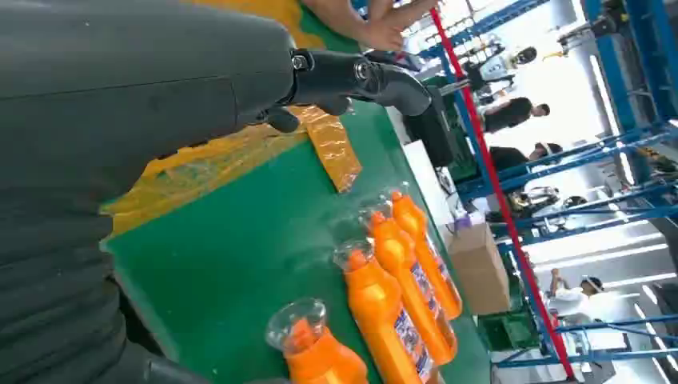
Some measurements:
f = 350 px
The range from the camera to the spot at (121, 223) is 25.0cm.
